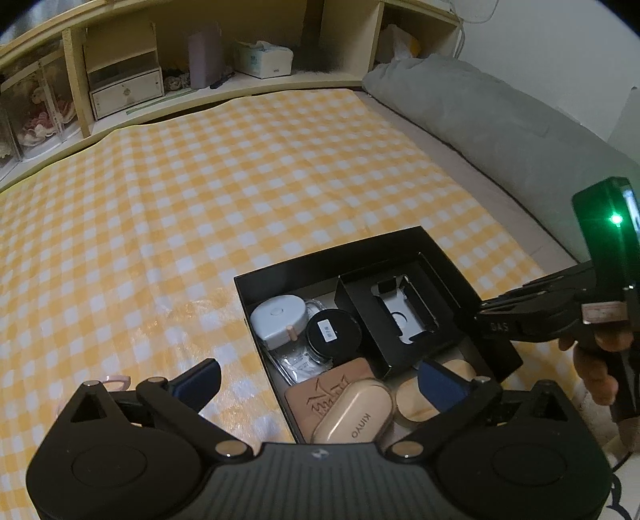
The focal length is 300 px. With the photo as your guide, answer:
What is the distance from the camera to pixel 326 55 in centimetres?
69.4

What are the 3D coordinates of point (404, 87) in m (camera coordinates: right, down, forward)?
(0.196, -0.470, 0.551)

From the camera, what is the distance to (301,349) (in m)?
0.259

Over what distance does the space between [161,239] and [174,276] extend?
0.061m

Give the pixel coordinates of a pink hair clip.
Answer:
(118, 380)

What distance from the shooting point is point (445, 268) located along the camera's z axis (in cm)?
27.8

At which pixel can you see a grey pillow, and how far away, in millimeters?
(480, 112), 470 millimeters

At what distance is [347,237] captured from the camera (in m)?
0.360

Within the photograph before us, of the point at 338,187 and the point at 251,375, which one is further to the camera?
the point at 338,187

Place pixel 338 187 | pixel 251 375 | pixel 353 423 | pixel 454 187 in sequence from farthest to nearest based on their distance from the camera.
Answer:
pixel 454 187
pixel 338 187
pixel 251 375
pixel 353 423

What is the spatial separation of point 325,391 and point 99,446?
19.5 cm

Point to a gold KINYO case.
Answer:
(352, 416)

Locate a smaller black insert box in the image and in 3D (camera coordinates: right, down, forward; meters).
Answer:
(404, 316), at (0.086, 0.026, 0.293)

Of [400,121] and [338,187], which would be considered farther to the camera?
[400,121]

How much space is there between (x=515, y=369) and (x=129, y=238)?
0.443 meters

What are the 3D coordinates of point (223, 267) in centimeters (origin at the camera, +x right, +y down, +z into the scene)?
(-10.6, -2.6, 31.7)

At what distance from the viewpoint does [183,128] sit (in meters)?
0.451

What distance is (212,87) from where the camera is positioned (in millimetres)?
518

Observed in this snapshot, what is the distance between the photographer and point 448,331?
267 mm

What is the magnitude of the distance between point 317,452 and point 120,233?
380 millimetres

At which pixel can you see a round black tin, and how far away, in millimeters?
(332,332), 252 millimeters

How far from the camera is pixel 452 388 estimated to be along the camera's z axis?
103 millimetres
